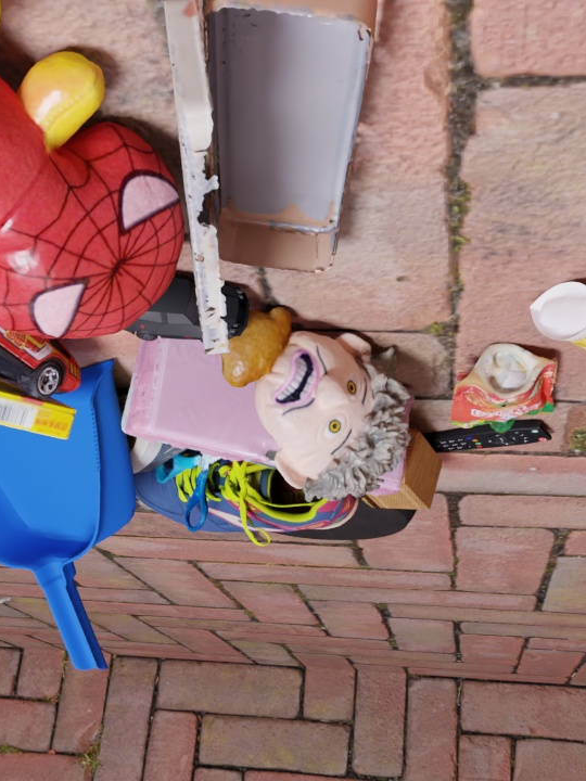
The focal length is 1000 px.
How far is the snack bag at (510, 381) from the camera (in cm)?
80.1
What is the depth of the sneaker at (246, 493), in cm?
95.2
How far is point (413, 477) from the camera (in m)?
0.88
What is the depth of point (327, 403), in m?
0.69
